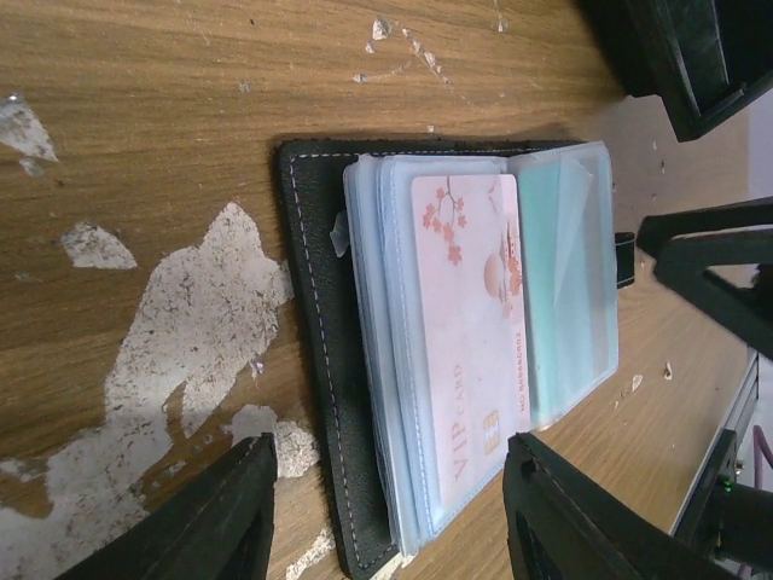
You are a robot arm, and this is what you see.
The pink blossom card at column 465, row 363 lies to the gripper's right.
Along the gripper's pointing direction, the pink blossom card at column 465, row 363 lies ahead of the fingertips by 4 cm.
